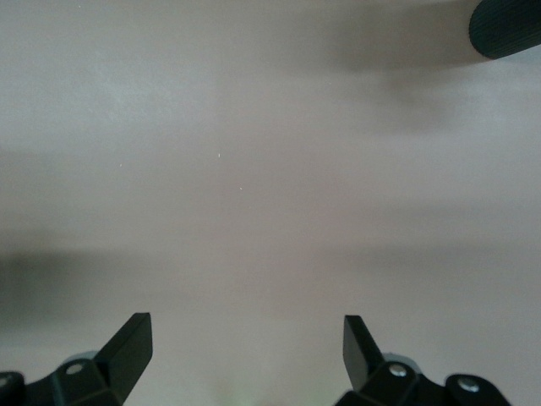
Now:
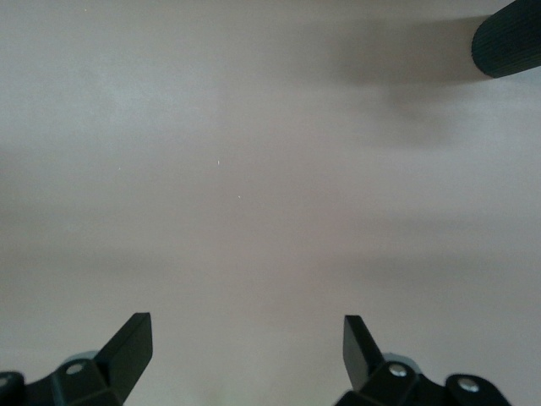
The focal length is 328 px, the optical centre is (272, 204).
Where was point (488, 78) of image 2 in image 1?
[486, 59]
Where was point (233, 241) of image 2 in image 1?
[237, 233]
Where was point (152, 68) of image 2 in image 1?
[149, 62]
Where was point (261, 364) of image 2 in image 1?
[269, 354]
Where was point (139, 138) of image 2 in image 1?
[139, 133]
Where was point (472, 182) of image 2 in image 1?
[472, 165]
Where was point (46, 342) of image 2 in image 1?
[57, 339]
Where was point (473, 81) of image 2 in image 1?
[472, 63]
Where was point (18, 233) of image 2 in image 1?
[23, 232]
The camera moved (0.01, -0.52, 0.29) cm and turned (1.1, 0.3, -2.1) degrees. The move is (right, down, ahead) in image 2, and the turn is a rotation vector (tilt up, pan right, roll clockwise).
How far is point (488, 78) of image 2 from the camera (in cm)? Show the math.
Same point in image 1: (486, 59)
Lens distortion: small
Without the rotation = (486, 59) rotated by (-1.1, -0.3, 2.1) degrees = (487, 75)
Disparity in y = 75 - 78 = -3 px, too small to triangulate
Depth ≈ 51.5 cm
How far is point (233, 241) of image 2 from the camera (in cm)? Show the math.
Same point in image 1: (237, 233)
Lens distortion: small
Without the rotation = (237, 233) rotated by (-1.1, -0.3, 2.1) degrees = (234, 238)
Disparity in y = 238 - 241 = -3 px, too small to triangulate
Depth ≈ 57.7 cm
